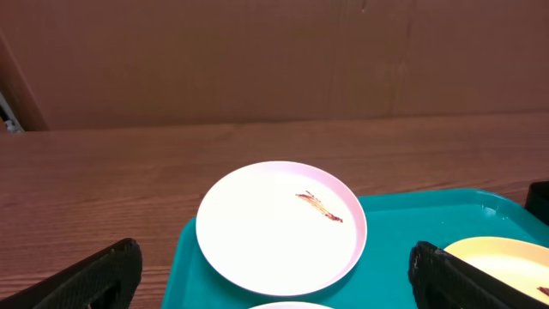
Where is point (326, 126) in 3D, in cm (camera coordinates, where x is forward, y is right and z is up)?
(59.1, 10.4, 6.1)

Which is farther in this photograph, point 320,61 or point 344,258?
point 320,61

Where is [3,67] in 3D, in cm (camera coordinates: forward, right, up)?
(54.1, -53.7, 17.2)

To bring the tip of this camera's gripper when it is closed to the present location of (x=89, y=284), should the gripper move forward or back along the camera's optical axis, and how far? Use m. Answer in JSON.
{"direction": "back", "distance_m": 0.025}

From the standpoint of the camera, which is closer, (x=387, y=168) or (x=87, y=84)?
(x=387, y=168)

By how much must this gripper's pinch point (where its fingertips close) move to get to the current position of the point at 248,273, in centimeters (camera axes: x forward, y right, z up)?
(17.6, -2.7, -8.2)

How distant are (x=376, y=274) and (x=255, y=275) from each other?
121 millimetres

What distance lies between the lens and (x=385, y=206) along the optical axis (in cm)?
35.8

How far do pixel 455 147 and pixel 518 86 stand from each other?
27.5 centimetres

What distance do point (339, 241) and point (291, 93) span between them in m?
0.369

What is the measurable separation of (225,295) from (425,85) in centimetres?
58.1

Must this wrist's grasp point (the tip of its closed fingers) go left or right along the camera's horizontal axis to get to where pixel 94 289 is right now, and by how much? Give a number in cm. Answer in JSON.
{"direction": "left", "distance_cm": 4.7}

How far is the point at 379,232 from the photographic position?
1.074 feet

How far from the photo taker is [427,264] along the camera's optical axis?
0.086 m

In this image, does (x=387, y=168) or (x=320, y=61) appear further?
(x=320, y=61)

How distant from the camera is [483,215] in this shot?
1.145ft

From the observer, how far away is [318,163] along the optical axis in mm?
465

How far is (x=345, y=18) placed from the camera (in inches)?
20.45

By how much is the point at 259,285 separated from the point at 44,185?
1.252 ft

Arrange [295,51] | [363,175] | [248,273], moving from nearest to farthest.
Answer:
[248,273], [363,175], [295,51]

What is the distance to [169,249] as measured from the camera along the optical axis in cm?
31.0

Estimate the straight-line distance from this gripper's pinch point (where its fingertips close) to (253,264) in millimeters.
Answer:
204

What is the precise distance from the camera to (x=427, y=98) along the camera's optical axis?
0.619 metres

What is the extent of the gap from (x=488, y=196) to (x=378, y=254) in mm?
186

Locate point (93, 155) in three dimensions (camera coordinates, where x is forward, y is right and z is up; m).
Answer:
(0.495, -0.330, -0.001)

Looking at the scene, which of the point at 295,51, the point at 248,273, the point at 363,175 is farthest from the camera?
the point at 295,51

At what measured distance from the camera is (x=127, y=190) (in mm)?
406
